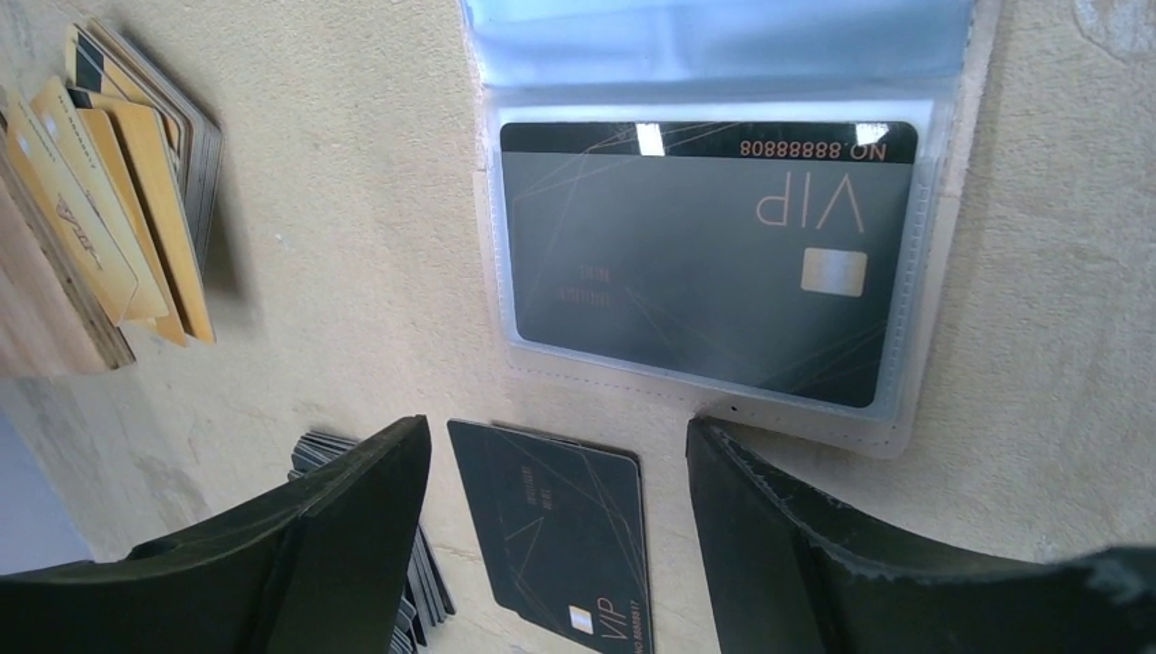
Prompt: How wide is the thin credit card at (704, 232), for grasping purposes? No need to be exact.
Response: Around 5 centimeters across.

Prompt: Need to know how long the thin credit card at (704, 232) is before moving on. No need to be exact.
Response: Around 9 centimeters, longest side.

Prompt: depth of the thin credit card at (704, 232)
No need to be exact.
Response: Approximately 12 centimeters.

